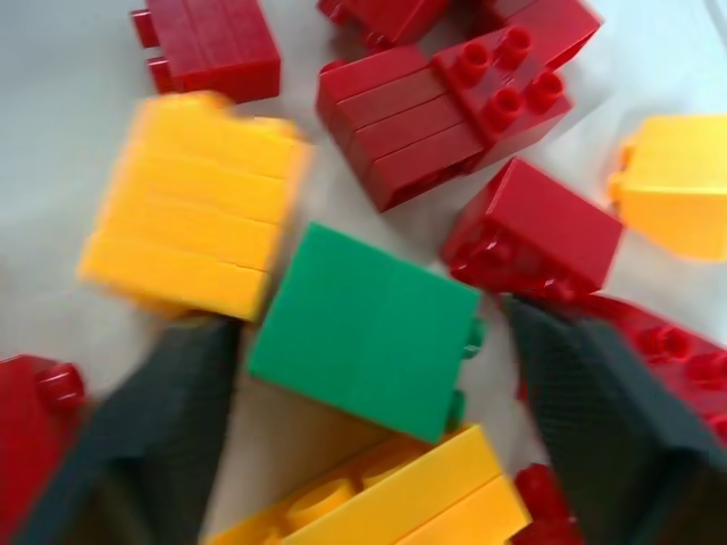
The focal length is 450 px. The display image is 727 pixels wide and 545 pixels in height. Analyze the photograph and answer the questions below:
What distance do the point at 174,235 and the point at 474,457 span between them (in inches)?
2.78

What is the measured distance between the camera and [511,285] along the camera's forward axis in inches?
4.49

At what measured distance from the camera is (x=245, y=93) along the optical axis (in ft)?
0.388

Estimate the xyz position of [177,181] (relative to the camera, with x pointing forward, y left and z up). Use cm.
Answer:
(8.5, 3.4, 1.7)

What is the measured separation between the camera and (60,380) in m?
0.083

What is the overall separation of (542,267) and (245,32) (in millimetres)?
93

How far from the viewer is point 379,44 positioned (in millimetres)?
123

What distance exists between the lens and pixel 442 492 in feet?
0.270

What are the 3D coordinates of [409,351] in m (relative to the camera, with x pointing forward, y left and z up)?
(0.087, -0.010, -0.015)

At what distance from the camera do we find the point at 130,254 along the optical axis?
0.081 m

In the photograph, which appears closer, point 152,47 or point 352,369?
point 352,369

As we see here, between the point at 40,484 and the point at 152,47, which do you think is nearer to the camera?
the point at 40,484

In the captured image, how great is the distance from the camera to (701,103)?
0.512ft

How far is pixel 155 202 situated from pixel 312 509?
0.210 ft

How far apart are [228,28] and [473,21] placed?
7.3cm

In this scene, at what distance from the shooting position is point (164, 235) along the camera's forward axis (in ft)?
0.271

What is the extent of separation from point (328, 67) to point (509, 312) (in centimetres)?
7.6

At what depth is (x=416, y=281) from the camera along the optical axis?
0.298 feet

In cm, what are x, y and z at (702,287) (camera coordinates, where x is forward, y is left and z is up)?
(13.5, -10.5, -0.5)

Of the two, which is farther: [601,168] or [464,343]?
[601,168]
